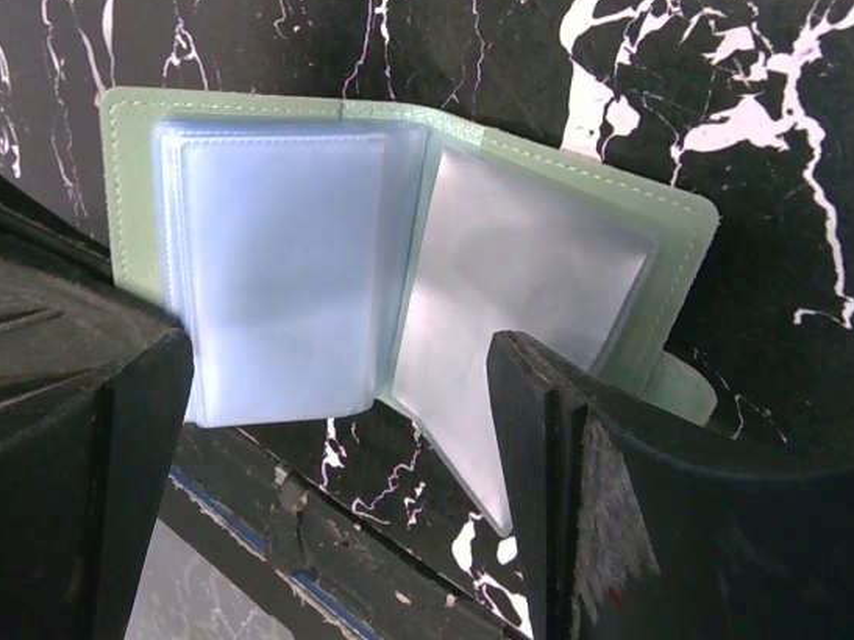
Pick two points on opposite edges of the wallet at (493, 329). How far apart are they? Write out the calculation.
Actual size ≈ 15.7 cm
Edges: (108, 207), (712, 399)
Apparent size = √((712 - 108)² + (399 - 207)²) = 634 px
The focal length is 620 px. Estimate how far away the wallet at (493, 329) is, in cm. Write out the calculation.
Distance = focal length × actual size / apparent size = 620 × 15.7 / 634 = 15.4 cm
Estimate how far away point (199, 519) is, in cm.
35.5
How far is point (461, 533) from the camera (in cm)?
22.3
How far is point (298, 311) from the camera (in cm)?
17.5
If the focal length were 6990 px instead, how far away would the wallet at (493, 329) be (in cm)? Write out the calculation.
Distance = focal length × actual size / apparent size = 6990 × 15.7 / 634 = 173.1 cm
